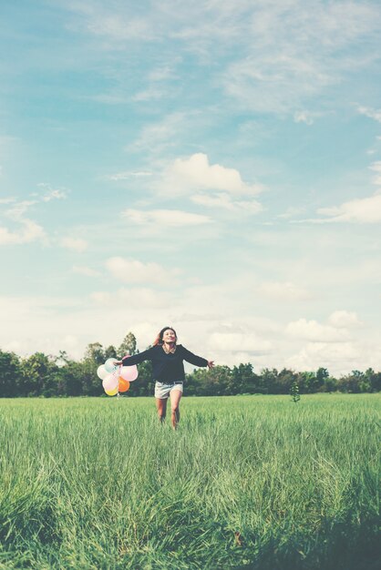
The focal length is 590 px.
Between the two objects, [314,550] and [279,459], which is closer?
[314,550]

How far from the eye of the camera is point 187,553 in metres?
4.39

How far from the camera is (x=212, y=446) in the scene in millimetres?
7152

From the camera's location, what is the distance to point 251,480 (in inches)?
224

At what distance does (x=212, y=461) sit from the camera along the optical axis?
21.9 feet

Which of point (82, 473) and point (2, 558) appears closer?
point (2, 558)

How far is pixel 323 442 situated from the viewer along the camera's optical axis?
27.7 ft

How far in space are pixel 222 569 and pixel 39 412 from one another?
14499 millimetres

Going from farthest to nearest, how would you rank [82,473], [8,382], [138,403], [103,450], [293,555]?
[8,382] → [138,403] → [103,450] → [82,473] → [293,555]

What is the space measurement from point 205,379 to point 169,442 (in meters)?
56.7

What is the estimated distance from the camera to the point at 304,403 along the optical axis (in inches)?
1035

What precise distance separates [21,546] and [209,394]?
5992cm

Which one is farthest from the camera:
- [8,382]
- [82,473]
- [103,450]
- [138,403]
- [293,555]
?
[8,382]

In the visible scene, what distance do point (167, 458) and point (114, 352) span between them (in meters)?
66.6

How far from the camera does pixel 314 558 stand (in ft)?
13.2

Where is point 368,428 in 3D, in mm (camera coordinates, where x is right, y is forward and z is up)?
(3110, 10344, -2505)

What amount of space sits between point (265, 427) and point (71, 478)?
4.53 metres

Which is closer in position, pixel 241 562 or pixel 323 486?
pixel 241 562

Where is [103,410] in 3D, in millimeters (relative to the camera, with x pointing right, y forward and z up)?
(-2712, 18469, -3905)

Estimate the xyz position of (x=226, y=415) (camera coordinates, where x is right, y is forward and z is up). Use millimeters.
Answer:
(858, 14133, -3119)

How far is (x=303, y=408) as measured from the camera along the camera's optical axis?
19594 millimetres

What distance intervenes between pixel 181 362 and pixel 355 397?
33.9 m

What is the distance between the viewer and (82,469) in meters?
6.06
